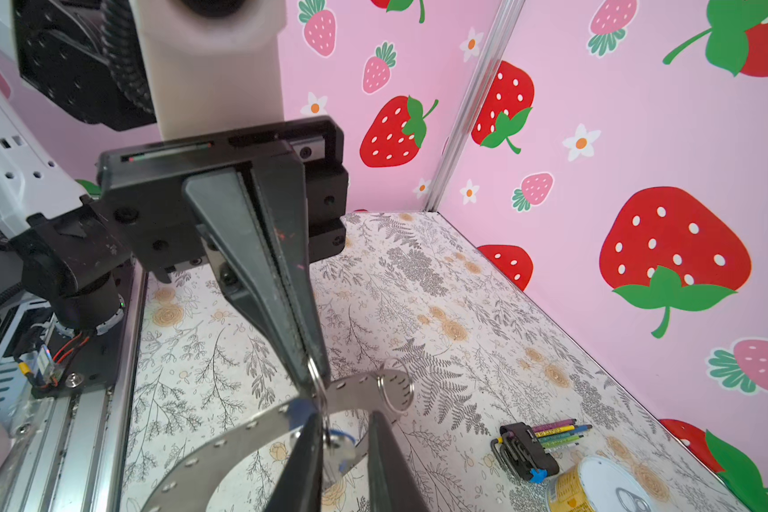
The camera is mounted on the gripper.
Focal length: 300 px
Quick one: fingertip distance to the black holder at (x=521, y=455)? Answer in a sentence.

Distance from the claw tips to the black holder at (x=521, y=455) is estimated at 37.2 centimeters.

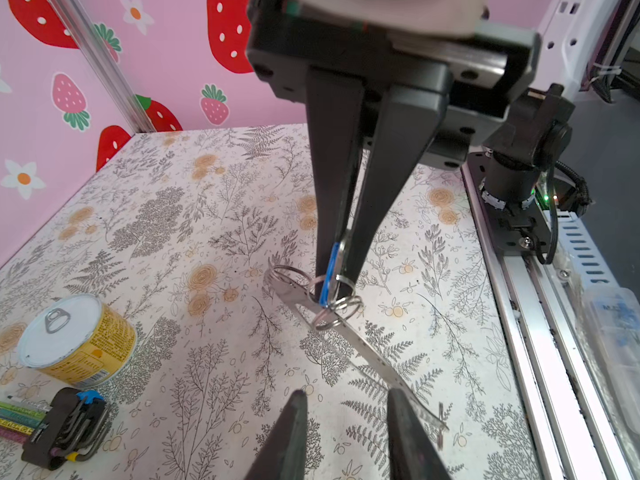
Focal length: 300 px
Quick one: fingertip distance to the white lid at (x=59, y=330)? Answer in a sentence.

Distance from the claw tips to the white lid at (x=59, y=330) is estimated at 35.6 centimeters.

